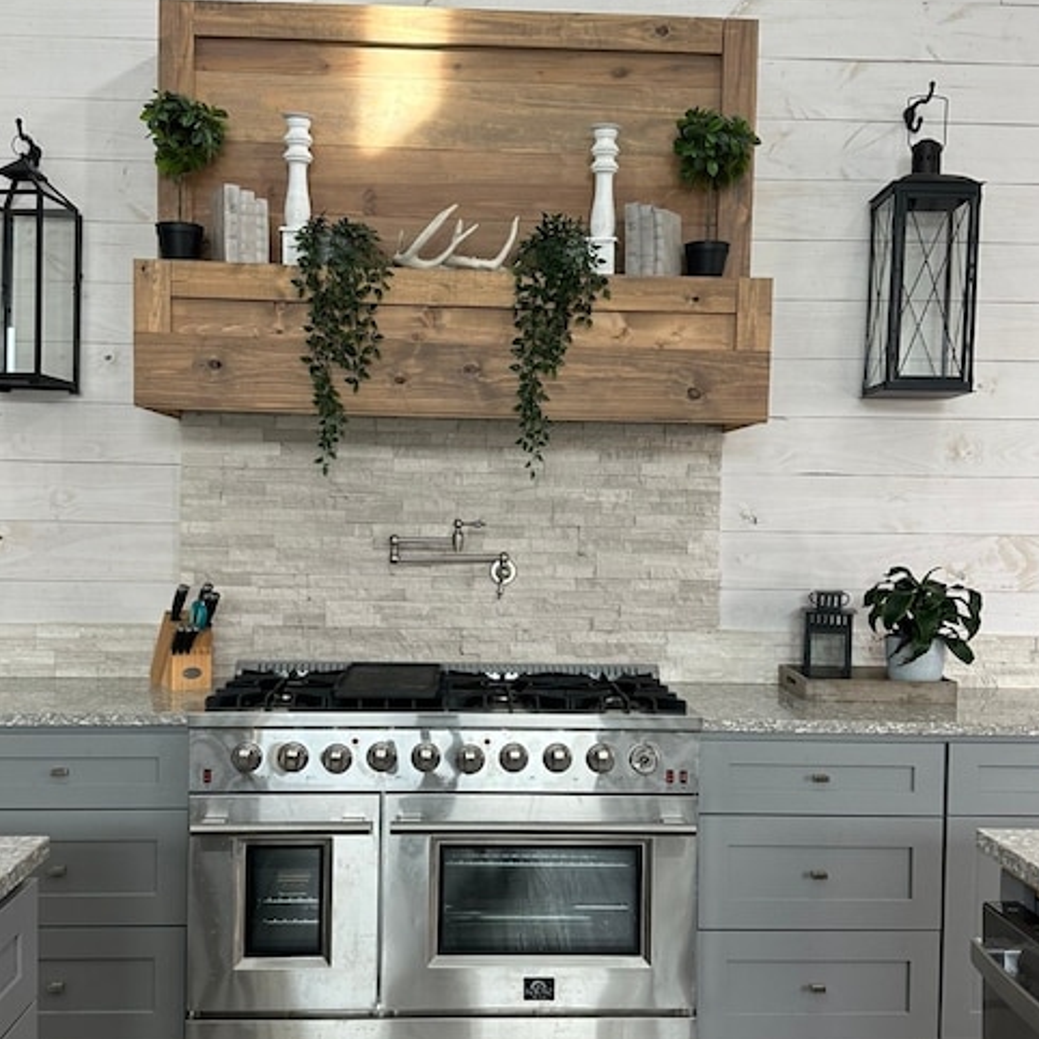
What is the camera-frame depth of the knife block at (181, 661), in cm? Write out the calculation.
Edge pixels: (167, 613), (168, 692)
Physical size across the view: about 22.1 cm
Size in pixels = sqrt((168 - 167)^2 + (692 - 613)^2) = 79 px
Focal length: about 1320 px
Distance from the camera = focal length * physical size / size in pixels = 1320 * 22.1 / 79 = 369.3 cm
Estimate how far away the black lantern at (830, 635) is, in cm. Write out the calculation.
Edge pixels: (829, 590), (826, 680)
Physical size across the view: about 26.4 cm
Size in pixels = sqrt((829 - 826)^2 + (680 - 590)^2) = 90 px
Distance from the camera = focal length * physical size / size in pixels = 1320 * 26.4 / 90 = 387.2 cm
